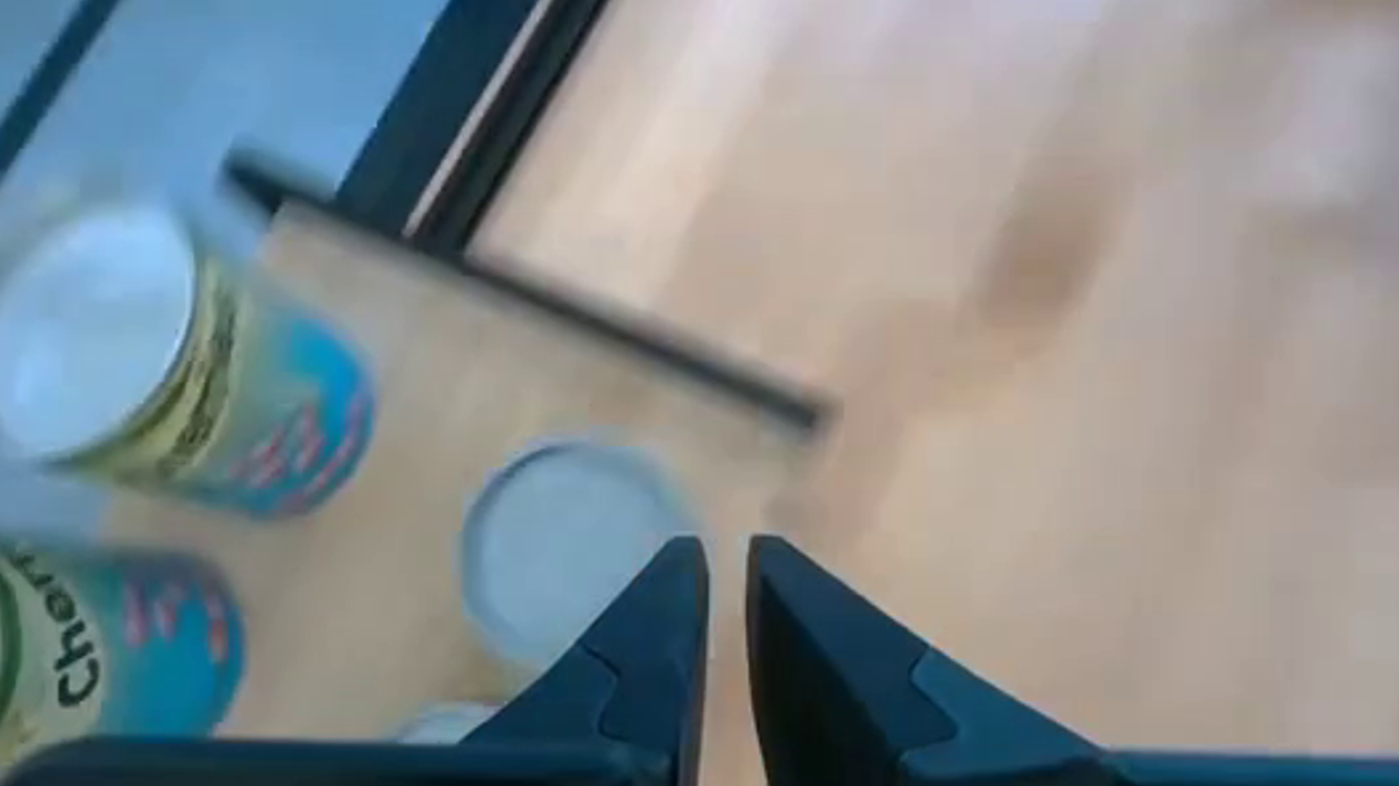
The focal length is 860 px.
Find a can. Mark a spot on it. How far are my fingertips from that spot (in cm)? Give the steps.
Where the fingertips would meet: pixel (719, 574), depth ~ 11.0 cm
Can: pixel (115, 359), depth ~ 18.4 cm
Ahead = object depth - fingertip depth = 18.4 - 11.0 = 7.4 cm
Right of the fingertips ~ -12.3 cm
Down from the fingertips ~ -3.3 cm
Straight-line distance = sqrt(ahead**2 + right**2 + down**2) = sqrt(7.4**2 + (-12.3)**2 + (-3.3)**2) = 14.7 cm
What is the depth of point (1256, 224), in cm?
41.0
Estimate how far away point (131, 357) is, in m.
0.18
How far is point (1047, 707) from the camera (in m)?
0.37
